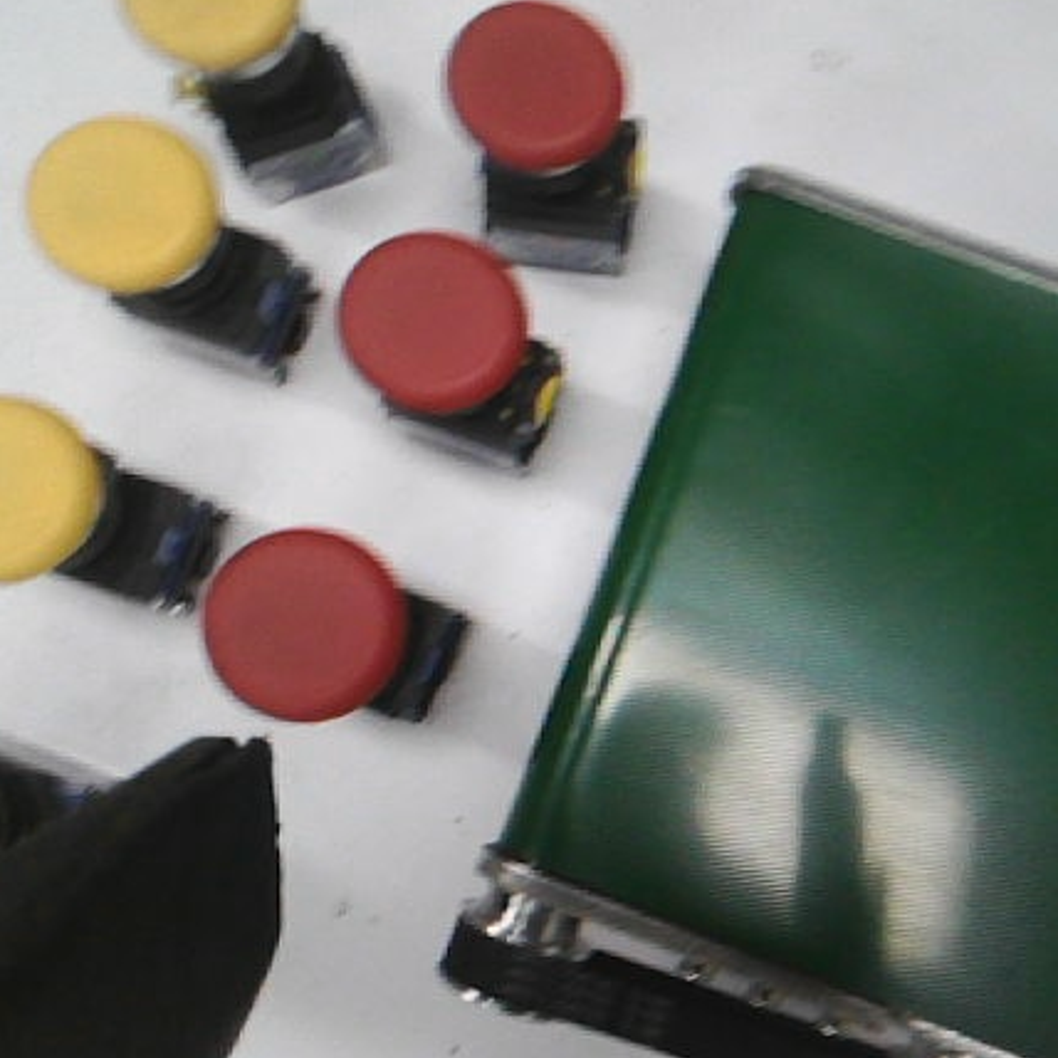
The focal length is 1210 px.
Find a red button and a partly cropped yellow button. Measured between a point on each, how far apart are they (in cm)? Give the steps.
Red button: pixel (305, 616), depth ≈ 23.3 cm
Partly cropped yellow button: pixel (218, 30), depth ≈ 25.1 cm
Gap across the image ≈ 12.1 cm
Depth gap = 25.1 - 23.3 = 1.8 cm
Straight-line distance = √(gap across the image² + depth gap²) = √(12.1² + 1.8²) = 12.2 cm
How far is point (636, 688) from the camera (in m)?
0.237
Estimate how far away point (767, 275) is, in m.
0.252
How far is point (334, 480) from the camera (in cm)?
31.0
